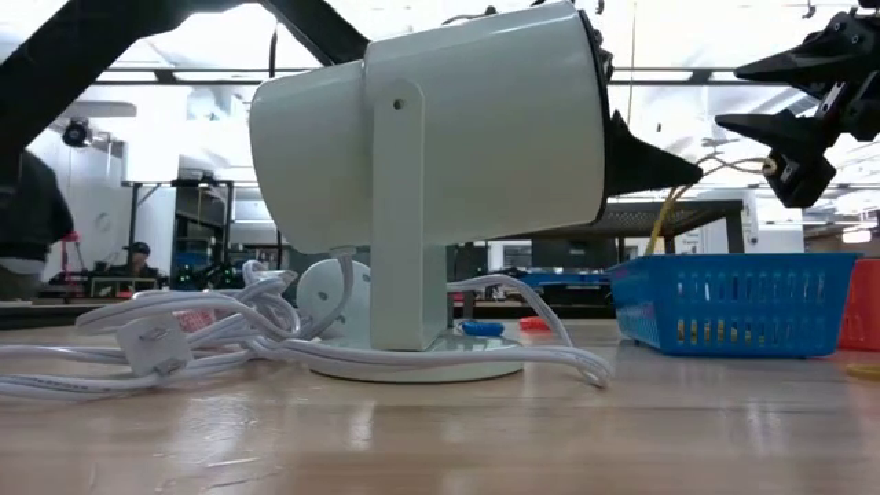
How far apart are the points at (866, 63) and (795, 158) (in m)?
0.079
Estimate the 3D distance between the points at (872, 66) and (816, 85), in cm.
9.8
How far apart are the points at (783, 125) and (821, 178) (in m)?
0.053
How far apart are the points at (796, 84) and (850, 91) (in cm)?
7.2
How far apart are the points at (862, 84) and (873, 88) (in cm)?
1.6
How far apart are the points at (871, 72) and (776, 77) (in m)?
0.064
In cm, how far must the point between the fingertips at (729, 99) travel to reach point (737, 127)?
2.4
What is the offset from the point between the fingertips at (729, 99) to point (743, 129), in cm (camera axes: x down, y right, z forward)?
2.2, 1.6, 0.7
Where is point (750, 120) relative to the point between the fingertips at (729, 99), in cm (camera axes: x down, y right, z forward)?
1.3, 2.5, 1.2
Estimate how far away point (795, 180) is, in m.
0.403
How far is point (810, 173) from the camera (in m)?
0.392
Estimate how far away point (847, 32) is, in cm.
32.0
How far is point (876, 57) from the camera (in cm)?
30.0
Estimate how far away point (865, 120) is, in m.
0.341
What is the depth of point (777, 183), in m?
0.412
